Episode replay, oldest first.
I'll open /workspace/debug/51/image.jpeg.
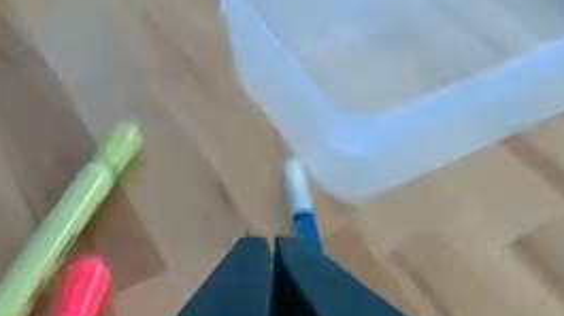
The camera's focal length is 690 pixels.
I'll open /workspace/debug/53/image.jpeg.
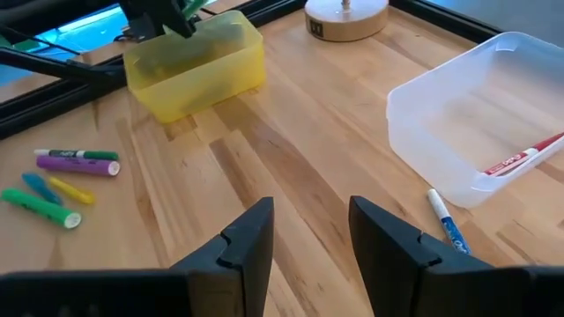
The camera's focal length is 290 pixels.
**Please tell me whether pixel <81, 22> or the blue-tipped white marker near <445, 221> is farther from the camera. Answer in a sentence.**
As for pixel <81, 22> and the blue-tipped white marker near <445, 221>, the farther away is pixel <81, 22>.

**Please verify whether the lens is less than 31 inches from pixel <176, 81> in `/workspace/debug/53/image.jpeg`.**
yes

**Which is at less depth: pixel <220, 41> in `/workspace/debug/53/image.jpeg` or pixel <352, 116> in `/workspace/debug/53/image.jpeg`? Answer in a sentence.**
Checking pixel <220, 41> in `/workspace/debug/53/image.jpeg` against pixel <352, 116> in `/workspace/debug/53/image.jpeg`, the one with less depth is pixel <352, 116> in `/workspace/debug/53/image.jpeg`.

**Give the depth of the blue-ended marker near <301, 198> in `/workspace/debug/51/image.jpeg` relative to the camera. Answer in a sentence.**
The camera sees the blue-ended marker near <301, 198> in `/workspace/debug/51/image.jpeg` at a depth of 12.5 inches.

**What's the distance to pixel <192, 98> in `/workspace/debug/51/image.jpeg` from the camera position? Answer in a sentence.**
The range from the camera to pixel <192, 98> in `/workspace/debug/51/image.jpeg` is 14.5 inches.

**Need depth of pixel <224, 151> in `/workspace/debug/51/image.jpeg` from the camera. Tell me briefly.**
Measured from the camera, pixel <224, 151> in `/workspace/debug/51/image.jpeg` is 13.6 inches away.

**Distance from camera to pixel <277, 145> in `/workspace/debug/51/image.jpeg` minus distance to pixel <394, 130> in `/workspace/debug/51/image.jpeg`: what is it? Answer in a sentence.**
From the viewpoint, pixel <277, 145> in `/workspace/debug/51/image.jpeg` is farther than pixel <394, 130> in `/workspace/debug/51/image.jpeg` by approximately 2.5 inches.

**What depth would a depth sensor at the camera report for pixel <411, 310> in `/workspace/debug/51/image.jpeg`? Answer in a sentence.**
The estimated depth of pixel <411, 310> in `/workspace/debug/51/image.jpeg` from the camera is 11.5 inches.

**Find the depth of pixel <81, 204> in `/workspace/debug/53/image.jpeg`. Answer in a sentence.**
The range from the camera to pixel <81, 204> in `/workspace/debug/53/image.jpeg` is 13.3 inches.

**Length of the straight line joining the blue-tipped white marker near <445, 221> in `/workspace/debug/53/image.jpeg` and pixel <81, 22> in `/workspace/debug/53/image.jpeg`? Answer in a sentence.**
The blue-tipped white marker near <445, 221> in `/workspace/debug/53/image.jpeg` and pixel <81, 22> in `/workspace/debug/53/image.jpeg` sit about 33.7 inches from each other.

